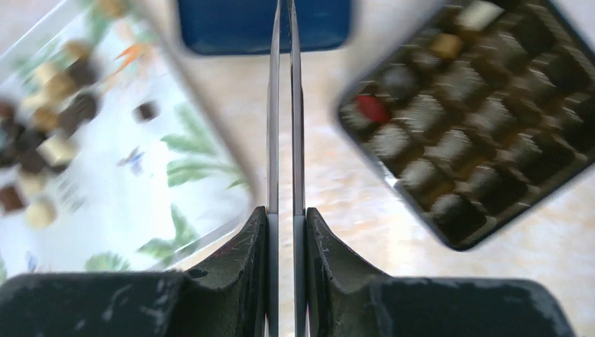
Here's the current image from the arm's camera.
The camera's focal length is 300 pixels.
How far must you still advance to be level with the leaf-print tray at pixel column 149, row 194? 13.3 centimeters
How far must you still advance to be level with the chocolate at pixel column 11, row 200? 13.6 centimeters
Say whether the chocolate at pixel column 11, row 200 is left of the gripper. Yes
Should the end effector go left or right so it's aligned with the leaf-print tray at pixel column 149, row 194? Left
